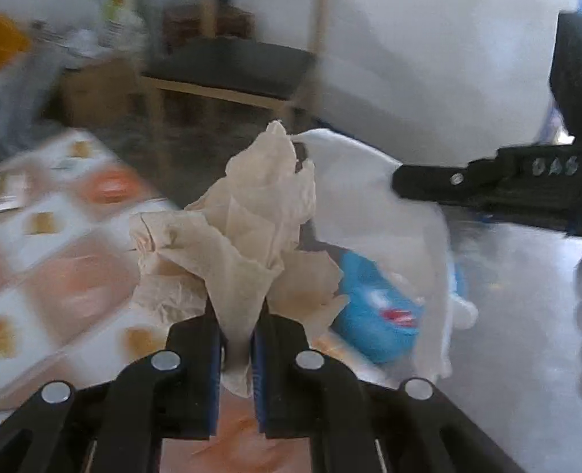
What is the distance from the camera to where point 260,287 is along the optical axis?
0.11 metres

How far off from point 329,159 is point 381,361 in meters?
0.67

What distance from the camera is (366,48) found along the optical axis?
113.7cm

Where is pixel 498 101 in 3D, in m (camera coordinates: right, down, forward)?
(0.691, -0.407, 0.932)

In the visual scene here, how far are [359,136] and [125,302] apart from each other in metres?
1.26

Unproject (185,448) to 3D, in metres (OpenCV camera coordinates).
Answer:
(-0.061, 0.139, 0.191)

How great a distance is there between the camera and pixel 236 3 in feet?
4.59

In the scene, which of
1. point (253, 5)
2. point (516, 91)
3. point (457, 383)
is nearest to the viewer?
point (457, 383)

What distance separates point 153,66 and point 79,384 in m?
0.82

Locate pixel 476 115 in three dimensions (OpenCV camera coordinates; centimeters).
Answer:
(63.3, -38.0, 100.7)

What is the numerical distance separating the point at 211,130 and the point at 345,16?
675 mm

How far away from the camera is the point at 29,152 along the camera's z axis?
0.39 m

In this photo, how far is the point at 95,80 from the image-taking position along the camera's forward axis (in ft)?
3.70

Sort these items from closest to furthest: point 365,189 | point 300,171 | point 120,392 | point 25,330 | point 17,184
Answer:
1. point 120,392
2. point 300,171
3. point 365,189
4. point 25,330
5. point 17,184

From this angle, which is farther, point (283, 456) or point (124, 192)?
point (124, 192)

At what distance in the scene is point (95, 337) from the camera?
234mm

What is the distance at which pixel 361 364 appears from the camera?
10.51 inches

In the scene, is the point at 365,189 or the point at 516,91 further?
the point at 516,91

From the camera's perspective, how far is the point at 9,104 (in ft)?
3.11

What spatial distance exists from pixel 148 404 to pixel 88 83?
143.1cm

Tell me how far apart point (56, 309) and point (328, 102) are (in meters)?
1.33

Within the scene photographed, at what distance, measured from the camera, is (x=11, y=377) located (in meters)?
0.19

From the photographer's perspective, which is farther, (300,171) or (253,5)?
(253,5)
